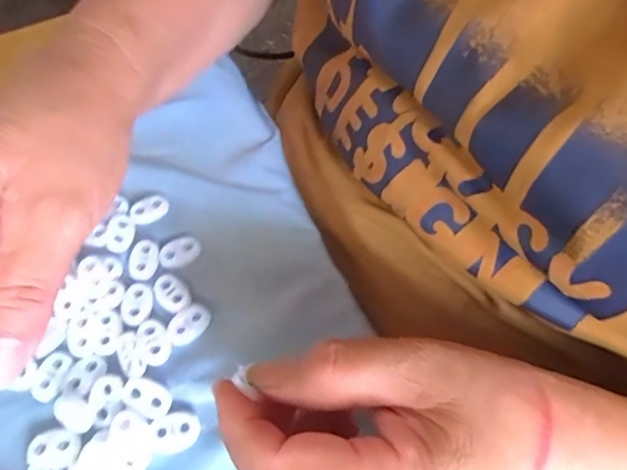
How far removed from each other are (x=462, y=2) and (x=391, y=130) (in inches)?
2.35

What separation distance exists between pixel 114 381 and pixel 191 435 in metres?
0.042

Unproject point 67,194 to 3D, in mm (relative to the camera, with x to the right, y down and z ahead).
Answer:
(-78, -13, 153)

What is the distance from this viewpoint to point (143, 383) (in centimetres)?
22.4

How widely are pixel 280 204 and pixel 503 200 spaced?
12.9cm

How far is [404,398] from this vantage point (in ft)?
0.523

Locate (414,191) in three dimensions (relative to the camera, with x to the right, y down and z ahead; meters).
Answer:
(0.044, -0.019, 0.225)

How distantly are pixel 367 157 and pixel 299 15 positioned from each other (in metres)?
0.107

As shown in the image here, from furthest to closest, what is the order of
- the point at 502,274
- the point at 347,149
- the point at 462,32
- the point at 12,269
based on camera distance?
the point at 347,149 → the point at 502,274 → the point at 462,32 → the point at 12,269

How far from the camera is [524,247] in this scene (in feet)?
0.620

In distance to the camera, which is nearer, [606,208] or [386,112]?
[606,208]

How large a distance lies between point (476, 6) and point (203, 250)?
0.169 metres

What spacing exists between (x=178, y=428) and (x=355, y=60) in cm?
19.2

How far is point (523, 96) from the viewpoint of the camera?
0.573 ft

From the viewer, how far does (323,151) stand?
283mm

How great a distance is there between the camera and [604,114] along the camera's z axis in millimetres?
154

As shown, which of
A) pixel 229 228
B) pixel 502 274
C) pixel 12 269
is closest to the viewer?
pixel 12 269

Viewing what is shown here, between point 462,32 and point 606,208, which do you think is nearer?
point 606,208

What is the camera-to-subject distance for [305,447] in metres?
0.143

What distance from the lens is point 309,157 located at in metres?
0.292

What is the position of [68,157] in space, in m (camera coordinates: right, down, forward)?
(-0.079, -0.025, 0.154)

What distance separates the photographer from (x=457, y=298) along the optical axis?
0.789 ft

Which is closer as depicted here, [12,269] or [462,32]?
[12,269]
